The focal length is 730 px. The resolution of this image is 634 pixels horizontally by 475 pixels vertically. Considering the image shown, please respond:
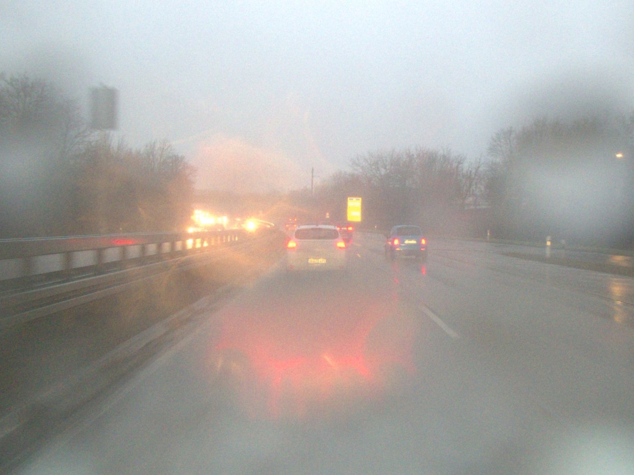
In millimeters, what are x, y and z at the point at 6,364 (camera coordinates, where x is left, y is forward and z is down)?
(3106, 7493, 1213)

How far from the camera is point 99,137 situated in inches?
447

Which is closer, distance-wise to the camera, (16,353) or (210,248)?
(16,353)

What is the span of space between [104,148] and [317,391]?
6280 mm

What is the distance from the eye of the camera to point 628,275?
2479cm

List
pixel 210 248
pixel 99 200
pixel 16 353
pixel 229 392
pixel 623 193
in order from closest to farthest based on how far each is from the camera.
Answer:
pixel 229 392 → pixel 16 353 → pixel 99 200 → pixel 210 248 → pixel 623 193

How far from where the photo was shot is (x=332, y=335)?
743 inches

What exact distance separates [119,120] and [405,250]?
20389 mm

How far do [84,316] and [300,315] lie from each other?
8752mm

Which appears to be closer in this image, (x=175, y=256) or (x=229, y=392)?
(x=229, y=392)

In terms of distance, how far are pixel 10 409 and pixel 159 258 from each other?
962 centimetres

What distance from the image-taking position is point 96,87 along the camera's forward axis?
11.4 meters

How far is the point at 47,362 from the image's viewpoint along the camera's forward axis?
25.0 ft

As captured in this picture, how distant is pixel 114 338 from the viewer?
9420 millimetres

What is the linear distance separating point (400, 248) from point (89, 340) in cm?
2225

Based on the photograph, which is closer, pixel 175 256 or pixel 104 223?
pixel 104 223

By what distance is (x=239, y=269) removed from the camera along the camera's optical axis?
23.2 meters

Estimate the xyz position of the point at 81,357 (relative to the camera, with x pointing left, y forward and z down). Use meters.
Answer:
(2.53, 7.99, 1.22)

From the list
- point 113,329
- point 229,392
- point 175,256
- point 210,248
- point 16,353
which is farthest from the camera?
point 210,248

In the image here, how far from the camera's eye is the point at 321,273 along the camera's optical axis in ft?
62.6

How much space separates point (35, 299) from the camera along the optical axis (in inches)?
316

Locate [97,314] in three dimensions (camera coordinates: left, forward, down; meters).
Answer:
(3.36, 11.34, 1.13)

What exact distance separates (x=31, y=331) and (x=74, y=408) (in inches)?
109
